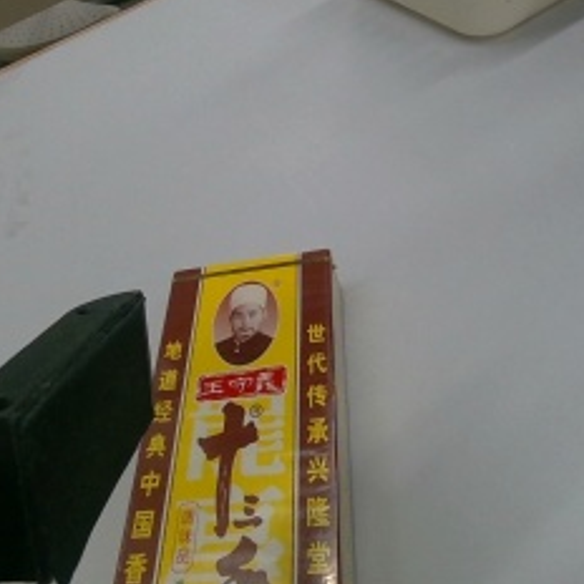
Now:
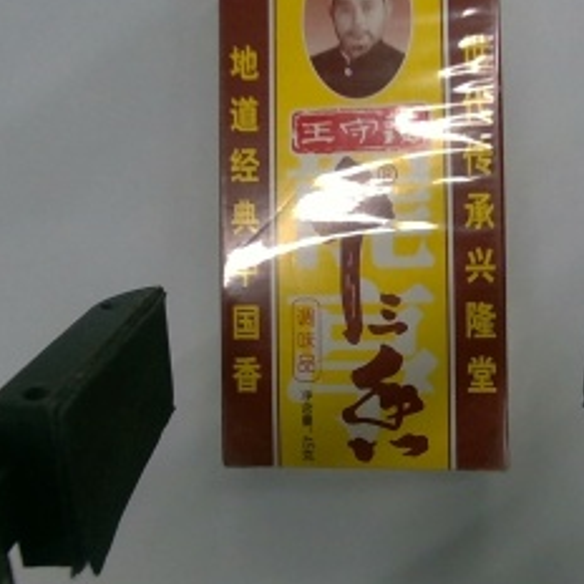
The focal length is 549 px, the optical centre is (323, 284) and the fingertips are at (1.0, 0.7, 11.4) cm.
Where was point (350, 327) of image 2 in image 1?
[219, 523]
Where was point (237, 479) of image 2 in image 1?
out of view
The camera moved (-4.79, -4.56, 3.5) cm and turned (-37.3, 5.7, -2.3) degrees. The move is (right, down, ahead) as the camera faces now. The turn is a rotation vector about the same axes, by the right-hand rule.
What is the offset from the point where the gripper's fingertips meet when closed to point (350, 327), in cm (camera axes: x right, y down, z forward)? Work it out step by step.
In image 1: (219, 523)
Lens distortion: small
Without the rotation = (219, 523) rotated by (37.3, -5.7, 2.3) degrees = (165, 145)
Shift in x = 165 - 350 = -185 px
Pixels from centre = 165 - 323 = -158 px
Depth = (focal length * move right - pixels from centre * move ahead) / shift = (549 * (-4.79) - (-158) * 3.5) / (-185) = (-2629.71 - (-553)) / (-185) = -2076.71 / (-185) = 11.2 cm
Right of the camera = (x - centre x) * depth / focal length = (350 - 323) * 11.2 / 549 = 0.6 cm
Down from the camera = (y - centre y) * depth / focal length = (327 - 284) * 11.2 / 549 = 0.9 cm
From the fingertips = (right, down, depth) - fingertips = (0.6, 0.9, 11.2) - (1.0, 0.7, 11.4) = (-0.4, 0.2, -0.2) cm
Would closing now pinch that exact spot? yes
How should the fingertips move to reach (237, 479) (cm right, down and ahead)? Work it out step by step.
In image 1: out of view, so can't triangulate
Estimated depth: about 13.8 cm
Right of the camera = (x - centre x) * depth / focal length = (237 - 323) * 13.8 / 549 = -2.2 cm
Down from the camera = (y - centre y) * depth / focal length = (479 - 284) * 13.8 / 549 = 4.9 cm
From the fingertips = (right, down, depth) - fingertips = (-2.2, 4.9, 13.8) - (1.0, 0.7, 11.4) = (-3.2, 4.2, 2.4) cm
Would closing now pinch that exact spot? no
